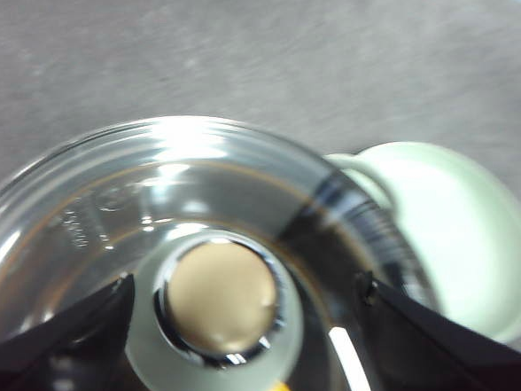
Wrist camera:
Which side would I find the lid on relative to my fingers, left or right?
Left, as far as I can tell.
Give the depth of the lid relative to the camera. In centimeters, please.
Somewhere near 25.9 centimetres.
